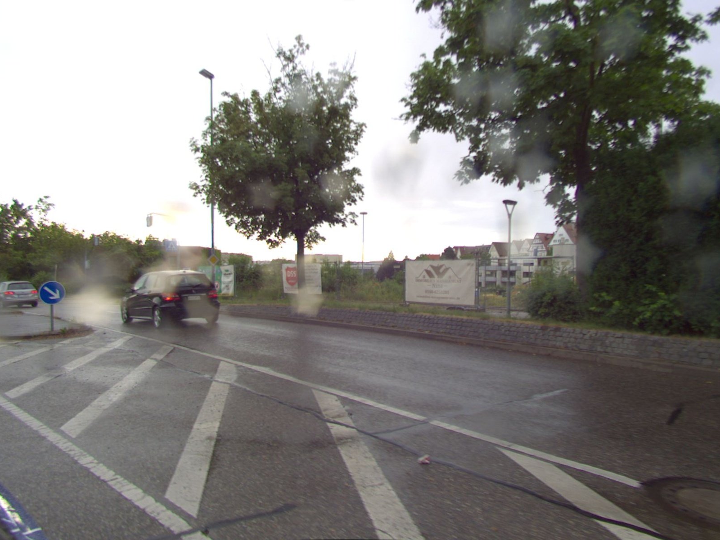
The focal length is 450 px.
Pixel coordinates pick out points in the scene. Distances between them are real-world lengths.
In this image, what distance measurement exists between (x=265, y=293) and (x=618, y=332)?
20.0m

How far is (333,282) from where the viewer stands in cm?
2352

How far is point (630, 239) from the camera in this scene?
7.76m

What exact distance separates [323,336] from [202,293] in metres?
3.87

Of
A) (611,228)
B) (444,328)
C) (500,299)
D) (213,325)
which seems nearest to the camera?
(611,228)

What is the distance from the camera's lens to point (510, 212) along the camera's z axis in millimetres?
12138

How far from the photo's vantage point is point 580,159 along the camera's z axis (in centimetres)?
1018

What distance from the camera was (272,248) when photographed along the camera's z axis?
15999 millimetres

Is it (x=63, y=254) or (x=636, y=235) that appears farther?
(x=63, y=254)

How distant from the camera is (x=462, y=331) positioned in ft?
30.6

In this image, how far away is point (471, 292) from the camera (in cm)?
1744

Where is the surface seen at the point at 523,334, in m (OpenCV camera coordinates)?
(3.03, 1.15, 8.39)

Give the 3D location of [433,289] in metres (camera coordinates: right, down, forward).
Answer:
(3.01, 0.79, 18.56)

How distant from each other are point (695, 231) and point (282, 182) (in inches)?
379

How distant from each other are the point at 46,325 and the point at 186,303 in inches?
205

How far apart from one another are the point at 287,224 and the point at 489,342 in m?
8.12

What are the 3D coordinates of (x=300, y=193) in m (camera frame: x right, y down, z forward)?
(-2.07, -2.59, 15.52)

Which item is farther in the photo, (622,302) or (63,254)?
(63,254)

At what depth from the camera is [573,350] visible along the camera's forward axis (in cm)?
745

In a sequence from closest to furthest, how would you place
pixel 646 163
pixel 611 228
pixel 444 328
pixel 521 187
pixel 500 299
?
1. pixel 646 163
2. pixel 611 228
3. pixel 444 328
4. pixel 521 187
5. pixel 500 299

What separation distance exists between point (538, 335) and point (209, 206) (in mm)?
11934

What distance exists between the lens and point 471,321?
9.31 metres

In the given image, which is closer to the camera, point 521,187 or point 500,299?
point 521,187
